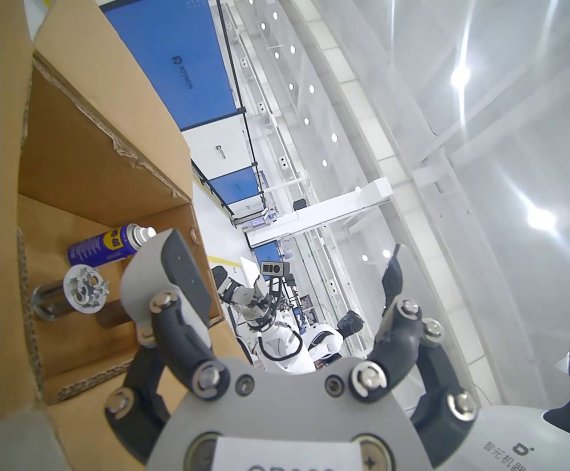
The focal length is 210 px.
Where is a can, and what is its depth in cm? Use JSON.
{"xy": [106, 242], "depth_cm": 28.4}
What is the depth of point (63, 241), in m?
0.282
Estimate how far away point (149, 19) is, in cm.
158.1
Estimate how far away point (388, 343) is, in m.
0.067
